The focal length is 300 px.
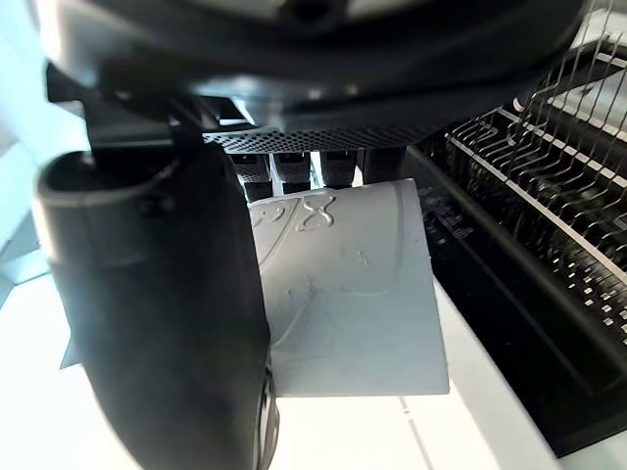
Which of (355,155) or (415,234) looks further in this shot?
(355,155)

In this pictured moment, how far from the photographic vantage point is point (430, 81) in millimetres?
47

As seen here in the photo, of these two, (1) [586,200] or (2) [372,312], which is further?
(1) [586,200]

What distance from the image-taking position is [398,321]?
0.267 feet

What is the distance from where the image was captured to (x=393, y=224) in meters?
0.093

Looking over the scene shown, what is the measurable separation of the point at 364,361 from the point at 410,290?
0.077 ft

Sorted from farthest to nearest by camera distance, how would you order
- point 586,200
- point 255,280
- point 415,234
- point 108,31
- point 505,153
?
point 505,153
point 586,200
point 415,234
point 255,280
point 108,31

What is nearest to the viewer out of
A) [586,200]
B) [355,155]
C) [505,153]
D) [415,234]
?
[415,234]

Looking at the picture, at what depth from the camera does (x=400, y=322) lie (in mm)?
81

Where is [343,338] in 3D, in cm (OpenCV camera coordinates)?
(0.7, 2.7, 8.1)

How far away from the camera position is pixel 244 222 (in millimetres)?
62

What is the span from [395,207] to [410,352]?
44 mm

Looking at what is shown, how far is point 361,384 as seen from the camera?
0.079 meters

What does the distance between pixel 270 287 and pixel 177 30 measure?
2.54 inches

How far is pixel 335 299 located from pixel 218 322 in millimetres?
38

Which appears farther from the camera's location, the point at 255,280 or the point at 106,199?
the point at 255,280

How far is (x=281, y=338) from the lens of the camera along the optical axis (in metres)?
0.081

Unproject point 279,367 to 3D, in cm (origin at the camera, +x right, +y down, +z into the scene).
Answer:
(-1.0, 3.5, 8.0)

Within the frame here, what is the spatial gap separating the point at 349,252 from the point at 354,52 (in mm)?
57

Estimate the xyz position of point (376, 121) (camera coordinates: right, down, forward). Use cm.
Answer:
(1.1, -2.3, 5.8)

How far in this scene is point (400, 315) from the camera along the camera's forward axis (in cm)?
8.2

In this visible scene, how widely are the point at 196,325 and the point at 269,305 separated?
0.116 ft

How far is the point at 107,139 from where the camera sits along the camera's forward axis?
0.046m
